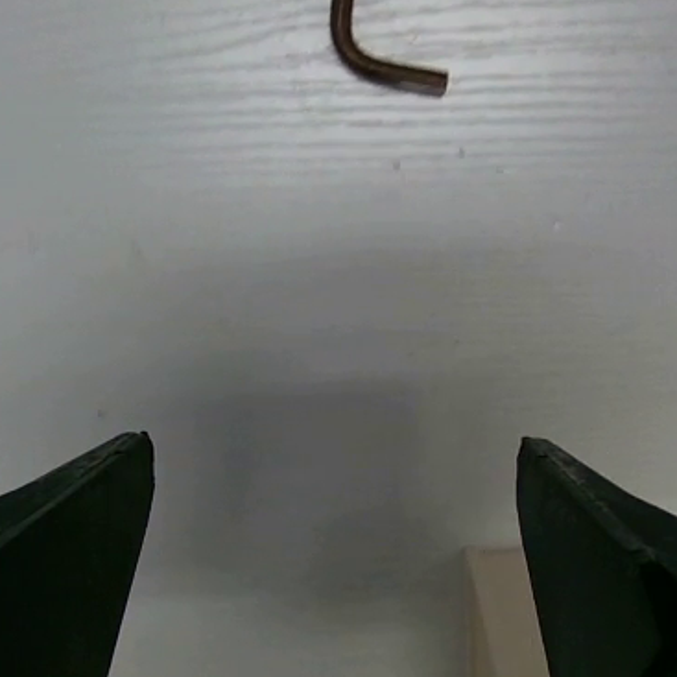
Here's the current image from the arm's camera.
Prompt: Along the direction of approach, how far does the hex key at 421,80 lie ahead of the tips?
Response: 10.6 cm.

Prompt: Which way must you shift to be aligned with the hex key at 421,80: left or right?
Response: Right.

